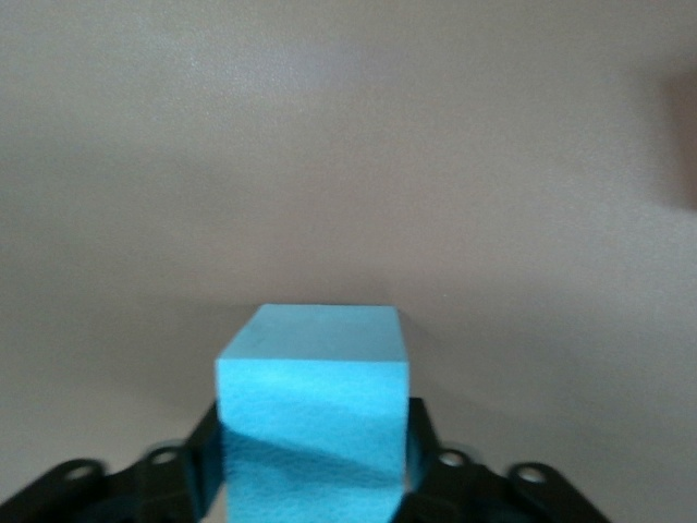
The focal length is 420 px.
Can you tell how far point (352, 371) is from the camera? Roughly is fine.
The depth of point (352, 371) is 5 inches.

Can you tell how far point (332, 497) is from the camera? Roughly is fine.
The depth of point (332, 497) is 5 inches.

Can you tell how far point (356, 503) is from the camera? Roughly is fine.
The depth of point (356, 503) is 5 inches.

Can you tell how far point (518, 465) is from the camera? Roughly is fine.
The depth of point (518, 465) is 4 inches.

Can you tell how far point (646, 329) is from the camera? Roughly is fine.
The depth of point (646, 329) is 7 inches.

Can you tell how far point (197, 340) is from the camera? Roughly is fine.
The depth of point (197, 340) is 7 inches.

